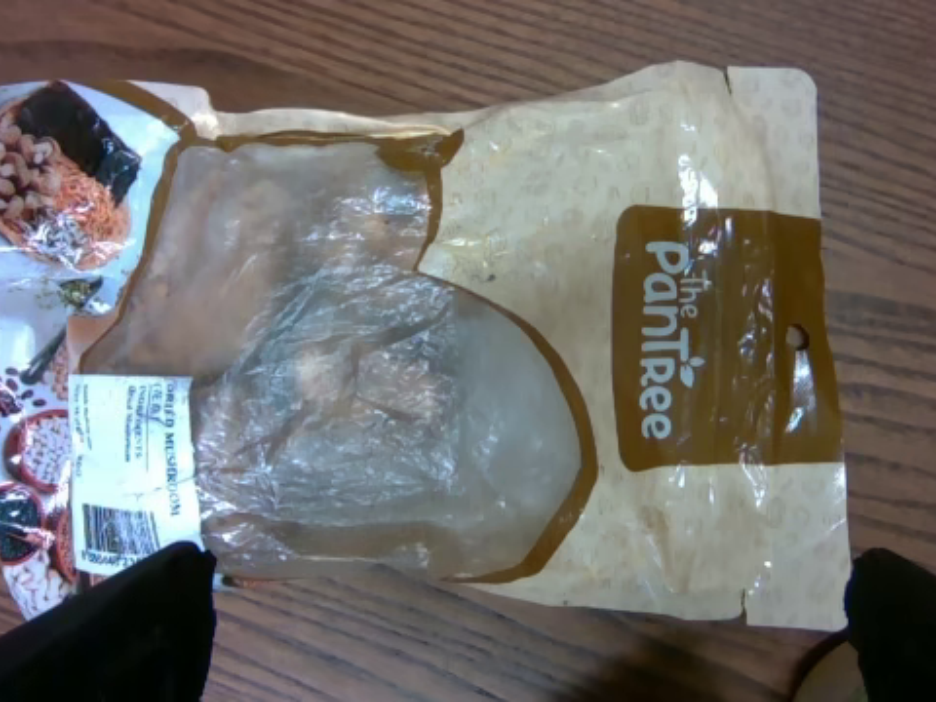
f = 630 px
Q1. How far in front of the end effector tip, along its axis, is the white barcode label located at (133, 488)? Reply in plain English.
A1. Ignoring sideways offset, the white barcode label located at (133, 488) is ahead of the fingertips along the gripper's axis by 5.0 cm.

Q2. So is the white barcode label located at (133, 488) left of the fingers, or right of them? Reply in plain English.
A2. In the photo, the white barcode label located at (133, 488) is found to the left of the gripper.

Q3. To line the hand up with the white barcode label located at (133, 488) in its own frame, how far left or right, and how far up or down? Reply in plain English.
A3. Aligning the claw with the white barcode label located at (133, 488) in the end effector's frame takes 9.9 cm to the left and 2.2 cm down.

